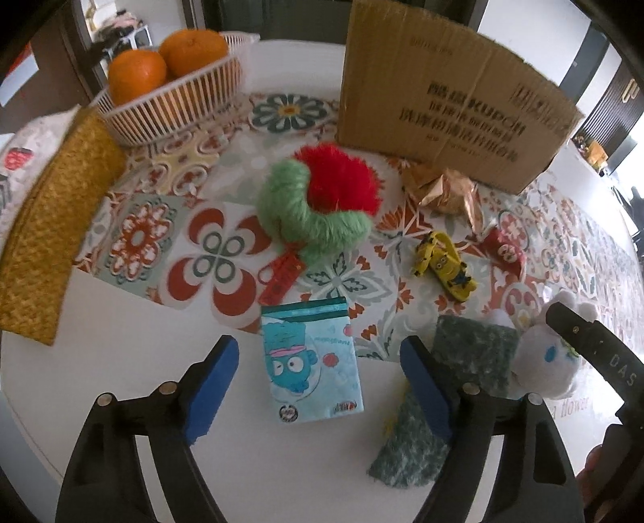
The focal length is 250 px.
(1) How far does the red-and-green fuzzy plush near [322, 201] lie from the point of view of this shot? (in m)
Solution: 0.140 metres.
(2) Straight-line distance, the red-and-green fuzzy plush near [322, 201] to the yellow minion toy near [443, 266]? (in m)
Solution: Roughly 0.102 metres in a straight line.
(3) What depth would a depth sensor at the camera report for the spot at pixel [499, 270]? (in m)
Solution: Roughly 0.190 metres from the viewpoint.
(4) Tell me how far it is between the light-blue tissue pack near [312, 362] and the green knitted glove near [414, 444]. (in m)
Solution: My estimate is 0.083 metres.
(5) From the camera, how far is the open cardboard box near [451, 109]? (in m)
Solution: That's 0.155 metres.
